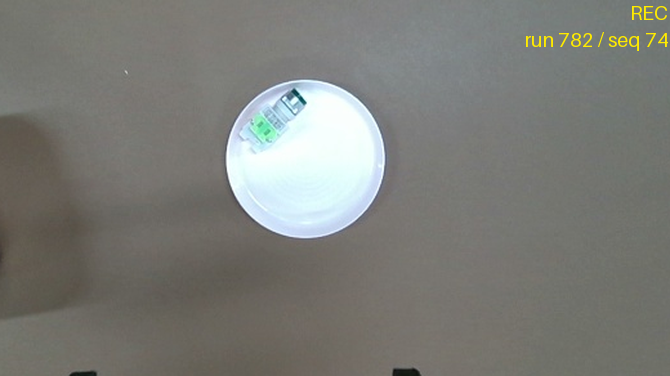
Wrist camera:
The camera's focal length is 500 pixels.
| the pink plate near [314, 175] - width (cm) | 19 |
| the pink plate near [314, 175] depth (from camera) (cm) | 60 |
